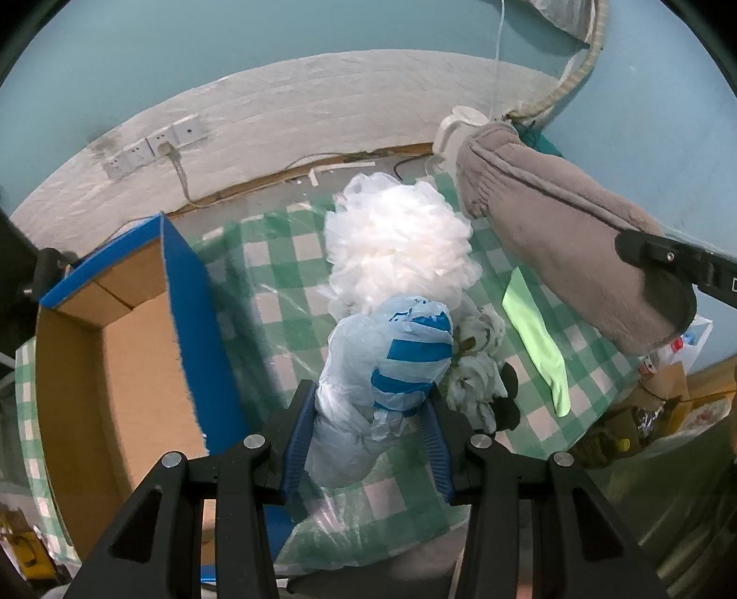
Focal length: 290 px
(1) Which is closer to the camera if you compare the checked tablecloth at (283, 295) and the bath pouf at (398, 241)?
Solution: Closer: the bath pouf
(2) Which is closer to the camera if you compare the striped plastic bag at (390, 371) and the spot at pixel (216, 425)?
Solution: Closer: the striped plastic bag at (390, 371)
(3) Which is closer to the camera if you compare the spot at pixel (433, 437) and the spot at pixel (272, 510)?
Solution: Closer: the spot at pixel (433, 437)
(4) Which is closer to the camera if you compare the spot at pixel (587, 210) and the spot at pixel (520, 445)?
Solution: Closer: the spot at pixel (587, 210)
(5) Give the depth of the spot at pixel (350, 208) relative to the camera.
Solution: I'd say 0.247 metres.
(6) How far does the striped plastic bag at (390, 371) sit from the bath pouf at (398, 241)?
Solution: The distance is about 0.140 metres.
